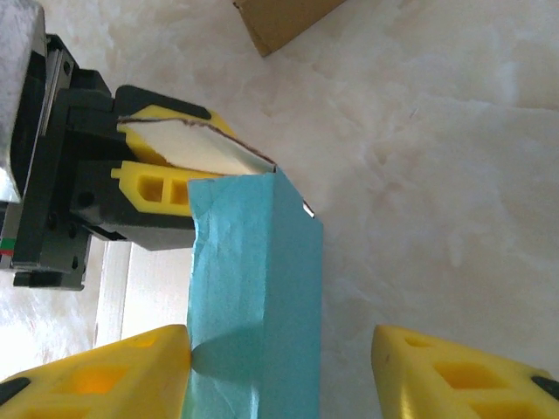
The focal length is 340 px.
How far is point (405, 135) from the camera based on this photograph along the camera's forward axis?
20.2cm

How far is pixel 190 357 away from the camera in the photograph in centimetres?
9.2

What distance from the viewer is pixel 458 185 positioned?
18.7cm

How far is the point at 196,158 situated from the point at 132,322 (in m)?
0.180

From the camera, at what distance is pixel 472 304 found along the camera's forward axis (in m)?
0.176

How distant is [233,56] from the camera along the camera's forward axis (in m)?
0.263

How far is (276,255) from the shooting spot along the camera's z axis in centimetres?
9.6

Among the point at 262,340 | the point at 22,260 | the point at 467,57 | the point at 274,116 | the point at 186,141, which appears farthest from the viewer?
the point at 274,116

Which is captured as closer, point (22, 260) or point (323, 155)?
point (22, 260)

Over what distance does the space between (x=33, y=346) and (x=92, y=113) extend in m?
0.276

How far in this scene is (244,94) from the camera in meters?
0.253

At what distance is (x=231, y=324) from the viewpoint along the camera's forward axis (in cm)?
8.9

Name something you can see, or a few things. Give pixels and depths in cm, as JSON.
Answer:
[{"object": "teal wall", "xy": [254, 279], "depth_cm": 9.0}]

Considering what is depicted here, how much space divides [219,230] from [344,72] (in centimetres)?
17.1

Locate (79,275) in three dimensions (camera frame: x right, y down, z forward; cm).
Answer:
(-8.8, 2.8, 15.1)

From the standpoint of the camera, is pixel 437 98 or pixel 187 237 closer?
pixel 187 237

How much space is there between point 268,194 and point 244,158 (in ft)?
0.175

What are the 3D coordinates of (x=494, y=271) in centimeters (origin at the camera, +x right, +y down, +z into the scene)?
(11.0, 3.0, 17.4)
